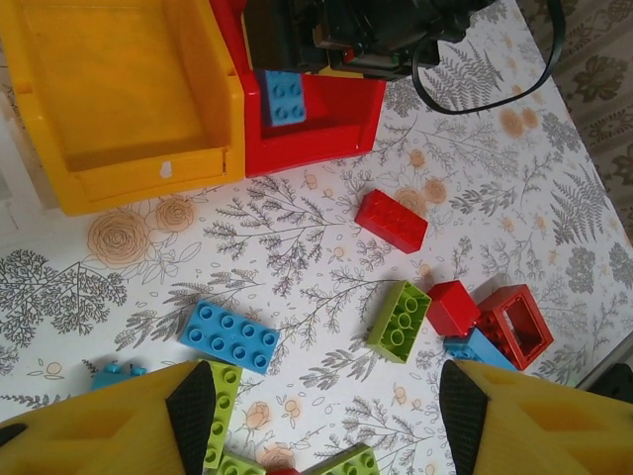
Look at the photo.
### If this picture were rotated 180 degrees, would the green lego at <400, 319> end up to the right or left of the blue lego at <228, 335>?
left

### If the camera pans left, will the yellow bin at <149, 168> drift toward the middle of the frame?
yes

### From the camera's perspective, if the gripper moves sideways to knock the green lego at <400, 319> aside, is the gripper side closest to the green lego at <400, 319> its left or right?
right

